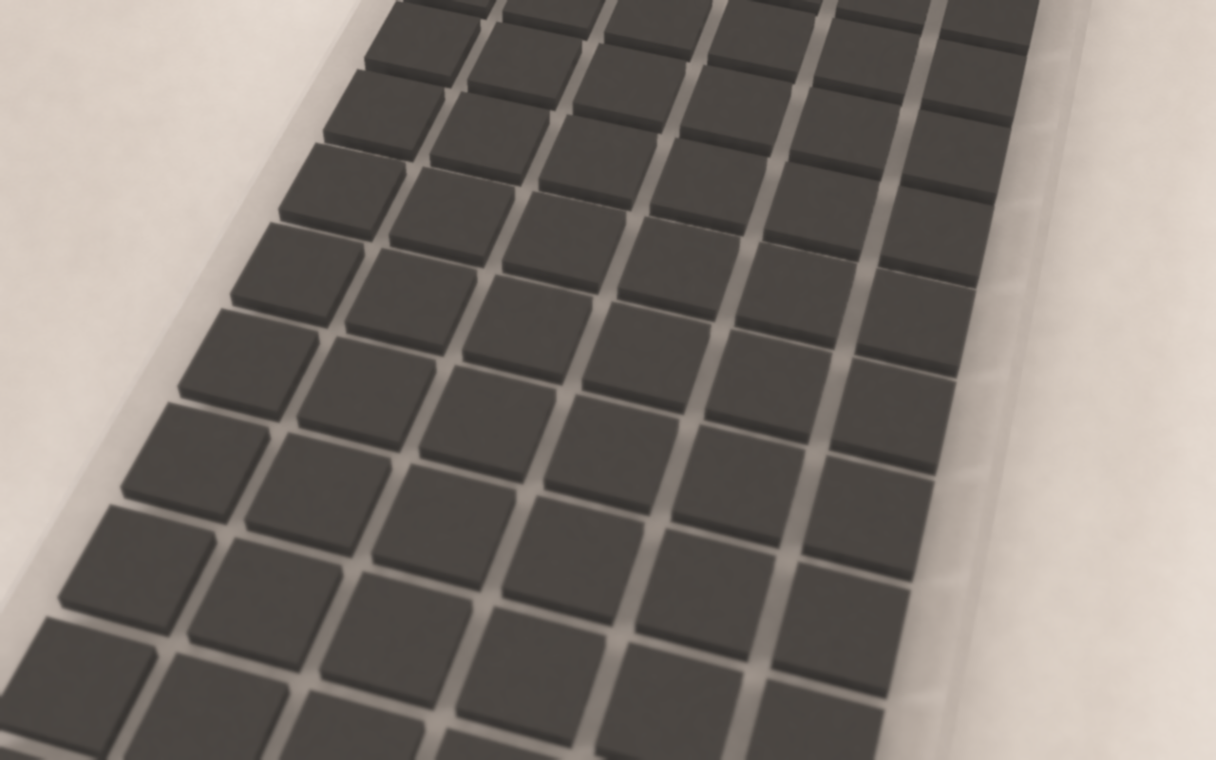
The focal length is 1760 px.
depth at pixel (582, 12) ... 31.5 cm
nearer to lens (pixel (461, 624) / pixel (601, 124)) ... pixel (461, 624)
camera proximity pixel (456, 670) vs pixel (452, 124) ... pixel (456, 670)
